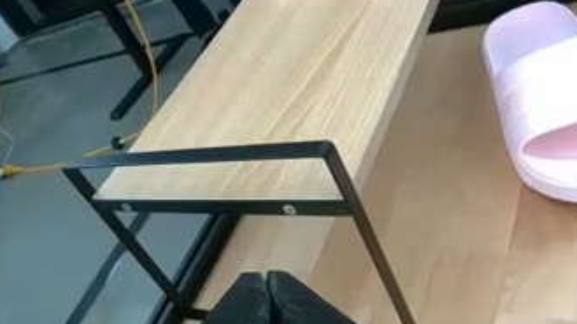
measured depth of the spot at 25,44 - 506.8 centimetres
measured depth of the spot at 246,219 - 54.3 centimetres
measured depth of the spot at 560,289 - 37.1 centimetres
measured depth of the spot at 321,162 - 31.5 centimetres
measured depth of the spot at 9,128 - 363.4 centimetres
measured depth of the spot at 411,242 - 44.5 centimetres
